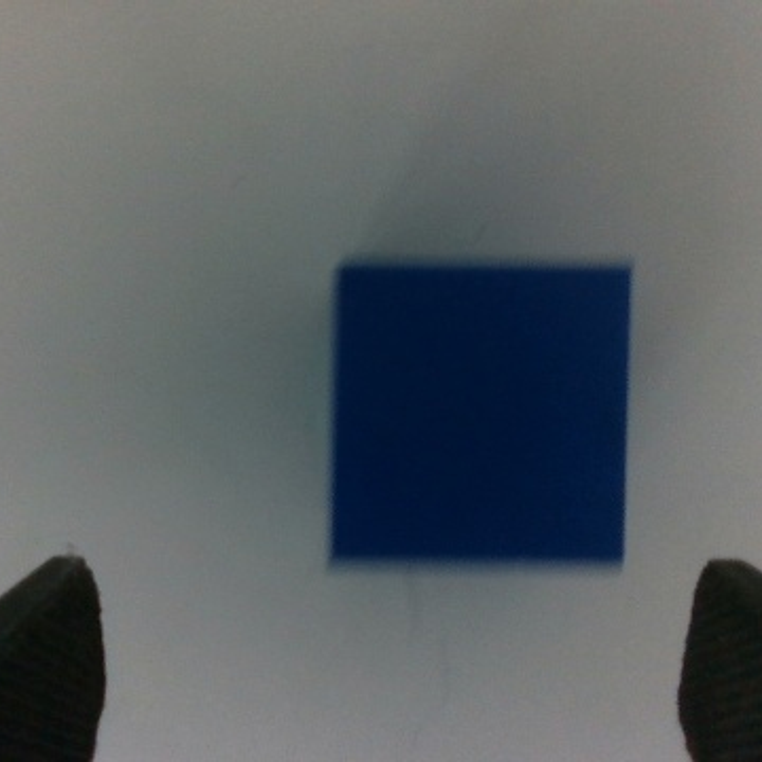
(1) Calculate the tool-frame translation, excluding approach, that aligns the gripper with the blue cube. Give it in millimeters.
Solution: 21 millimetres to the right, 15 millimetres up
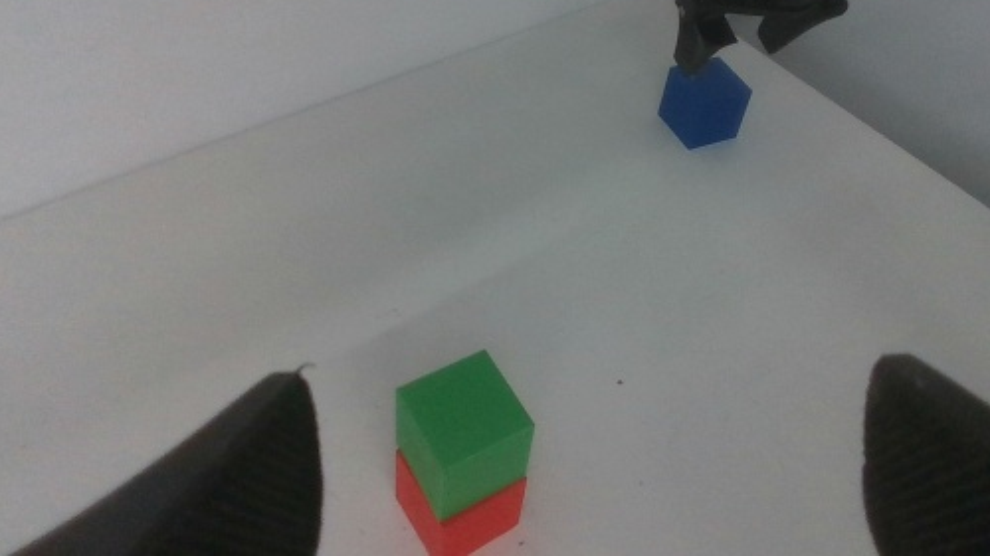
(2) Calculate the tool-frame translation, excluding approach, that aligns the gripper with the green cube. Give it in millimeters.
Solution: 50 millimetres to the left, 183 millimetres down
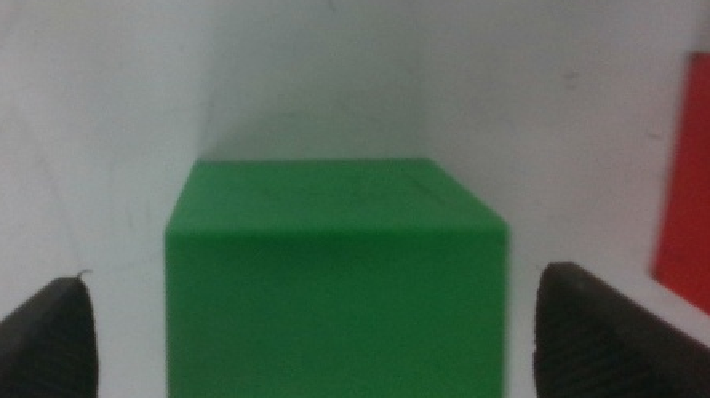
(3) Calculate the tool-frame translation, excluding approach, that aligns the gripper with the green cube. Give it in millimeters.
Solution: 2 millimetres to the right, 17 millimetres up
